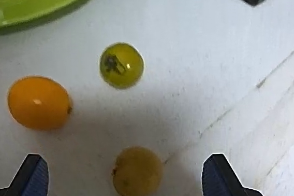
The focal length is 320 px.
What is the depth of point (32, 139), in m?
0.19
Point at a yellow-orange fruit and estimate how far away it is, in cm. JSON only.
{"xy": [39, 103], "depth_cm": 17.6}
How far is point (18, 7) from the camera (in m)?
0.26
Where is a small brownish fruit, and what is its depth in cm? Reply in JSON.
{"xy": [136, 173], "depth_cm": 15.4}
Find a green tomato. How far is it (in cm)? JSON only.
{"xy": [121, 64], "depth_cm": 20.2}
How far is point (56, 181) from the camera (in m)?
0.17
